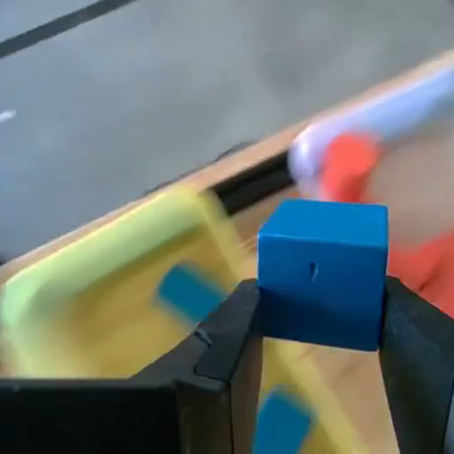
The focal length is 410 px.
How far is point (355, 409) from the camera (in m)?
0.24
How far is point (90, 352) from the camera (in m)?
0.26
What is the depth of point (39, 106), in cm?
134.4
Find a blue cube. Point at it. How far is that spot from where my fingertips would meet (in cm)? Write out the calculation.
Where the fingertips would meet: pixel (319, 302), depth ~ 11.0 cm
Blue cube: pixel (322, 237), depth ~ 9.4 cm
Forward = object depth - fingertip depth = 9.4 - 11.0 = -1.6 cm
Right of the fingertips ~ -0.1 cm
Down from the fingertips ~ -1.8 cm
Straight-line distance = sqrt(forward**2 + right**2 + down**2) = sqrt((-1.6)**2 + (-0.1)**2 + (-1.8)**2) = 2.4 cm
